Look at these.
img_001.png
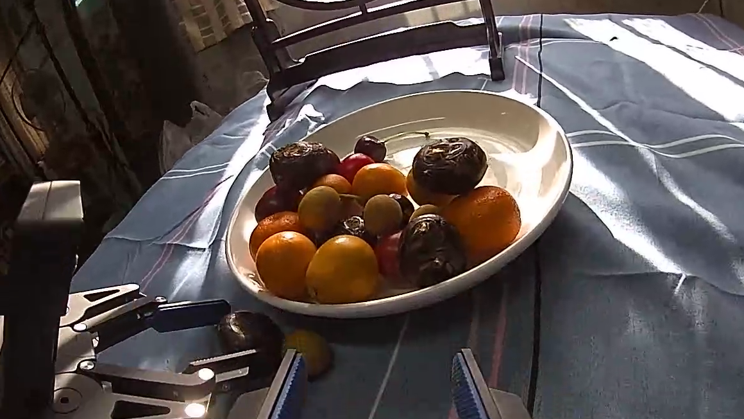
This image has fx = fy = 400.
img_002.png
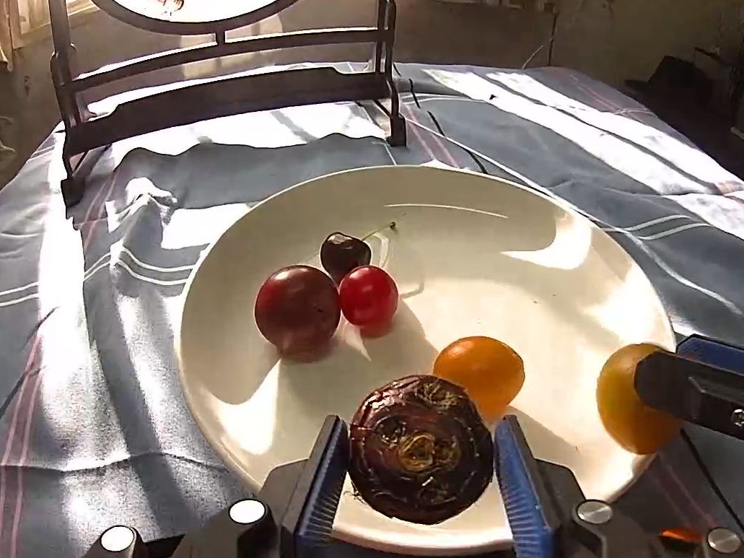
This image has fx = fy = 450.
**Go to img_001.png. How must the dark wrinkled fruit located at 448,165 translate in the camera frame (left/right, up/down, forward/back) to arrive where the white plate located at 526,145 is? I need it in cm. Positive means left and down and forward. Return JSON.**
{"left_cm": -7.5, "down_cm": -3.6, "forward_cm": 7.2}

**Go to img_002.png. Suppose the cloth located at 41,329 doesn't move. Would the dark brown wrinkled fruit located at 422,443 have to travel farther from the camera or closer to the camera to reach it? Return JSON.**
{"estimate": "farther"}

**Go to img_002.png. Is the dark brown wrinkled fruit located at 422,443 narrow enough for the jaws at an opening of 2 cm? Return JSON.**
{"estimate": false}

